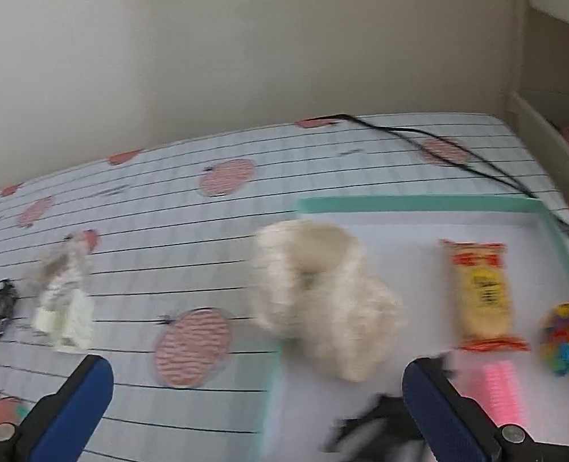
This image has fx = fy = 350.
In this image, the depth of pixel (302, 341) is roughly 20.2 centimeters.
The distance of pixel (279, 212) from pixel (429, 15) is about 38.8 centimeters.
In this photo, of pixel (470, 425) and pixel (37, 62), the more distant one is pixel (37, 62).
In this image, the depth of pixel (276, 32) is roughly 45.9 centimeters.
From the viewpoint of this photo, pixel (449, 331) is 21.7 centimeters away.
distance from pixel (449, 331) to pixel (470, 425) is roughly 16.8 centimeters
